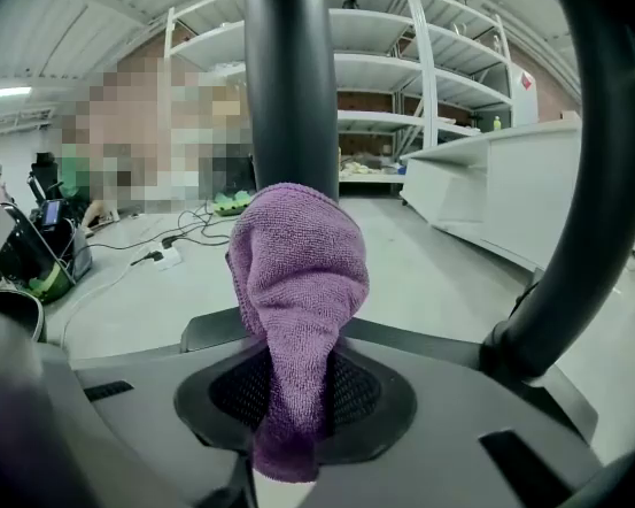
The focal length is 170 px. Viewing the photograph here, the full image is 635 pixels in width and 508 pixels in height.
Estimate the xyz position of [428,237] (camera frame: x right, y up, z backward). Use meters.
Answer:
(0.438, 0.063, -0.626)

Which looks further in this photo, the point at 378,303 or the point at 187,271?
the point at 187,271

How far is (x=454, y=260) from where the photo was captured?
47.1 cm

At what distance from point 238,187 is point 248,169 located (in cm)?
11.6

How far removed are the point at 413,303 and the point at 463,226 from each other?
46.7 centimetres

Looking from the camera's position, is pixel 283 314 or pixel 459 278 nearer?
pixel 283 314

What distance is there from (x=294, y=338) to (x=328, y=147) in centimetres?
10.8

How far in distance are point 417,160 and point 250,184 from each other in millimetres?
936

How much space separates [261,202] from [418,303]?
0.366 metres

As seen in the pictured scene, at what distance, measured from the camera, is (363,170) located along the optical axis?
118.6 centimetres

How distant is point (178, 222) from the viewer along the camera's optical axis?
3.034 ft

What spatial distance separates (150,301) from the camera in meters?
0.312

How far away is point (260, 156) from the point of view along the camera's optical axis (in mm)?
96

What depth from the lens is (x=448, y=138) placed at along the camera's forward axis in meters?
1.108

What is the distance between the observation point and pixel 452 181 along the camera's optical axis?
0.599 meters

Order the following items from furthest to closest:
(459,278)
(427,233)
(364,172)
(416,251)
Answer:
1. (364,172)
2. (427,233)
3. (416,251)
4. (459,278)

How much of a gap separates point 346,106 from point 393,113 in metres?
0.474

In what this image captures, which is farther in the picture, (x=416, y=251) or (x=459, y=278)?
(x=416, y=251)

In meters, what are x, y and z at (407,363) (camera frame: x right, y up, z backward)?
(0.040, -0.048, -0.065)

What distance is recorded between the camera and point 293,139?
0.092 m

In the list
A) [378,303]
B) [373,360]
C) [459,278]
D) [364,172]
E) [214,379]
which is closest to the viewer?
[214,379]

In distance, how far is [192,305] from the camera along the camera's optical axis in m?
0.322

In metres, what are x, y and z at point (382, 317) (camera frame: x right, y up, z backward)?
(0.123, -0.118, -0.308)
